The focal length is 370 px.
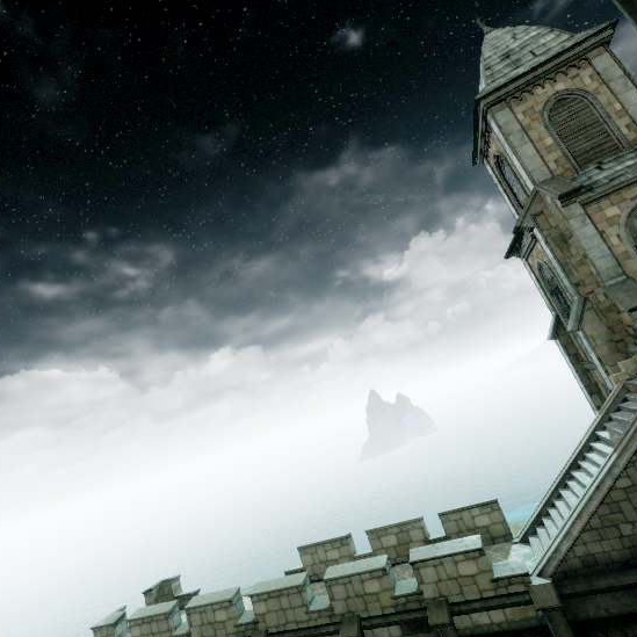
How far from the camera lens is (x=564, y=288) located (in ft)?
53.3

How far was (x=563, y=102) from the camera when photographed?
16127 mm

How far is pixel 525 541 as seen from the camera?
1343cm

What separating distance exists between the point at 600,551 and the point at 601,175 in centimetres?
1314

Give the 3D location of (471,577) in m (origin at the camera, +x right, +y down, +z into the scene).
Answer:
(4.40, 7.42, 11.15)

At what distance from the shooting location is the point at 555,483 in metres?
13.6

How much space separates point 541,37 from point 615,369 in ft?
50.9

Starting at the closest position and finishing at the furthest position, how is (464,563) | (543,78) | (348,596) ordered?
(464,563), (348,596), (543,78)

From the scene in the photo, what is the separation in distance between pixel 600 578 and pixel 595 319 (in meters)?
8.90

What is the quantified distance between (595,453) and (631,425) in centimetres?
234

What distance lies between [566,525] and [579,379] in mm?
9710

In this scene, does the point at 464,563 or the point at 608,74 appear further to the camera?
the point at 608,74

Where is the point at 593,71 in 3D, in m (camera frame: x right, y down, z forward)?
(11.68, -10.59, 15.81)

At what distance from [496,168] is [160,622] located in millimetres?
25751

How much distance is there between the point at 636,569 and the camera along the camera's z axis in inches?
394

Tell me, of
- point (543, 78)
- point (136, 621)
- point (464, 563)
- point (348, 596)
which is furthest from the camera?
point (543, 78)

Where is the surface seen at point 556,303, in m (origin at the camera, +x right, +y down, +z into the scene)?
(11.41, -0.81, 18.22)

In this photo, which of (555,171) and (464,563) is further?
(555,171)

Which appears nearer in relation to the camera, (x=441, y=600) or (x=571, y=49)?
(x=441, y=600)

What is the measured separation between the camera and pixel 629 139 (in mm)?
15055

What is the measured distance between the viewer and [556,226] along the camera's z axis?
15661 millimetres

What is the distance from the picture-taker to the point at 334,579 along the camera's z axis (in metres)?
12.5

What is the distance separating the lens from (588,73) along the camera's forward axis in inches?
624
